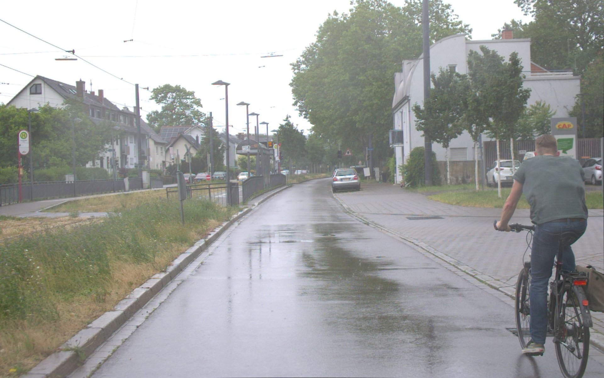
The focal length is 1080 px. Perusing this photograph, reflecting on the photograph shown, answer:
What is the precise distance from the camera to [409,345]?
9.12 m

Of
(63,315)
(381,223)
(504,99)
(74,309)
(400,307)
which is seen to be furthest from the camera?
(504,99)

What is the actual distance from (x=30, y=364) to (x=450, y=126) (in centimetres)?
5167

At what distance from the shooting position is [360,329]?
9.96 m

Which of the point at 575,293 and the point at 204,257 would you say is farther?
the point at 204,257

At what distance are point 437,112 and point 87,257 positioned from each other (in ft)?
155

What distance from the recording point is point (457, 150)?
2326 inches

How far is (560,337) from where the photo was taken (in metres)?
7.43

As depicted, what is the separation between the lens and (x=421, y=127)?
66.6 meters

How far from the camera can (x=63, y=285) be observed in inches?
462

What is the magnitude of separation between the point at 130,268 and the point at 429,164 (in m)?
49.2

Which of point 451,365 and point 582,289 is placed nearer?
point 582,289

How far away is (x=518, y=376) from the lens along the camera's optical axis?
7682mm

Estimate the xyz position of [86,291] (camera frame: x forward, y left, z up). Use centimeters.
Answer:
(1206, 239, -118)

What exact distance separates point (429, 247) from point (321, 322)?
30.4ft

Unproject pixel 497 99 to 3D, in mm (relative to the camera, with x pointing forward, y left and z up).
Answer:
(35998, -6594, 2848)

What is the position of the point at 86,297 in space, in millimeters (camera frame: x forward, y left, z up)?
(11427, 2258, -1186)

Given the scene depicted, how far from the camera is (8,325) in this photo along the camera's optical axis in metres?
9.34

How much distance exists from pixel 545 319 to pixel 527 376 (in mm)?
646

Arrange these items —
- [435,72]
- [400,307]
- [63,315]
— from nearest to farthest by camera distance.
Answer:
[63,315] → [400,307] → [435,72]

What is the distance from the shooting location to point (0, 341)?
857 cm

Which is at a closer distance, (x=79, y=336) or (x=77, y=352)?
(x=77, y=352)

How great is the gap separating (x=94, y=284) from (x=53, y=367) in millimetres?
4532
